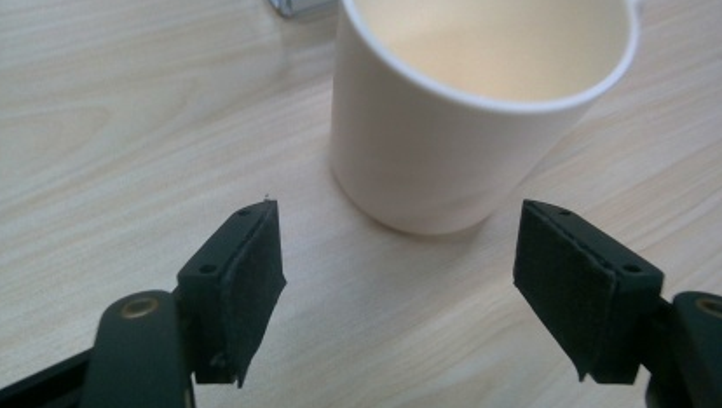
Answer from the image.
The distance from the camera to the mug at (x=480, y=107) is 90mm.
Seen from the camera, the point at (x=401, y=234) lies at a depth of 168mm.
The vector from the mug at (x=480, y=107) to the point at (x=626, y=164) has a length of 151mm.
